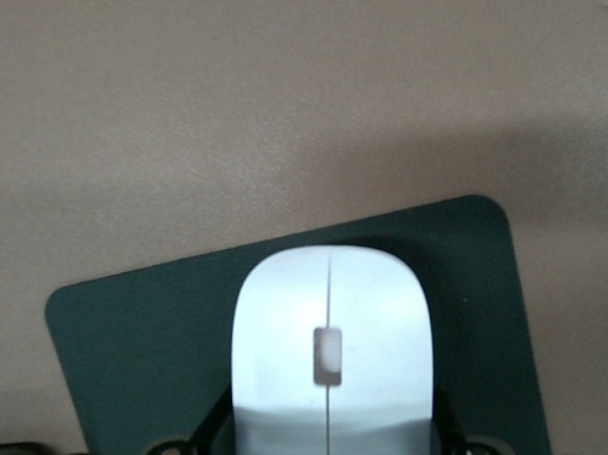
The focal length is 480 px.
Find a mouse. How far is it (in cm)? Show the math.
Position in the image: (332, 344)
Opposite edges: (231, 390), (431, 390)
Size in the image = 431 - 231 = 200 px
Real size ≈ 5.6 cm
Depth = focal length · real size / size in the image = 480 · 5.6 / 200 = 13.4 cm
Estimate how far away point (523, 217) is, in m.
0.15
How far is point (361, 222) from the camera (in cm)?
15.3
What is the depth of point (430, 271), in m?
0.15
